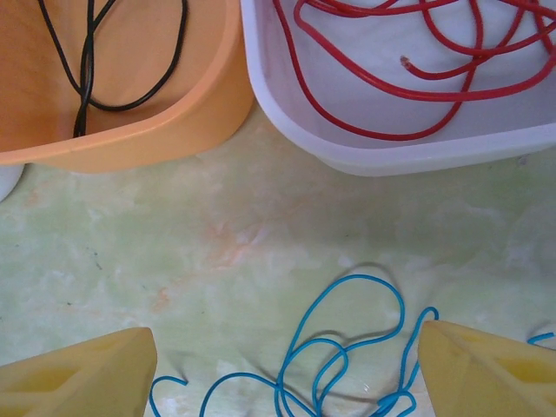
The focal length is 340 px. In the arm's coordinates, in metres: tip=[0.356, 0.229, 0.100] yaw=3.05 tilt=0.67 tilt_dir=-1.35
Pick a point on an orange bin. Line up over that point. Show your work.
Orange bin: at (201, 106)
Spot straight below the gripper: (326, 311)
Error right in the picture ≈ -0.040 m
Error up in the picture ≈ 0.089 m
Picture right, in the arm's axes = (cos(yaw), sin(yaw)) = (cos(3.05), sin(3.05)) = (-0.996, 0.091)
Picture up, in the arm's axes = (-sin(yaw), cos(yaw)) = (-0.091, -0.996)
Move = error right × picture right + error up × picture up = -0.040 × (-0.996, 0.091) + 0.089 × (-0.091, -0.996) = (0.032, -0.092) m
New position = tip + move = (0.356, 0.229) + (0.032, -0.092) = (0.388, 0.137) m
Length of the move = √(0.032² + (-0.092)²) = 0.097 m
Lined up to begin with (within 0.02 m)? 0.097 ≥ 0.02, so no
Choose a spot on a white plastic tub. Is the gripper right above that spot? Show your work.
White plastic tub: at (485, 123)
Spot straight below the gripper: (326, 311)
Error right in the picture ≈ 0.084 m
Error up in the picture ≈ 0.090 m
Picture right, in the arm's axes = (cos(yaw), sin(yaw)) = (cos(3.05), sin(3.05)) = (-0.996, 0.091)
Picture up, in the arm's axes = (-sin(yaw), cos(yaw)) = (-0.091, -0.996)
Move = error right × picture right + error up × picture up = 0.084 × (-0.996, 0.091) + 0.090 × (-0.091, -0.996) = (-0.092, -0.082) m
New position = tip + move = (0.356, 0.229) + (-0.092, -0.082) = (0.264, 0.147) m
Length of the move = √((-0.092)² + (-0.082)²) = 0.123 m
Lined up (within 0.02 m)? 0.123 ≥ 0.02, so no
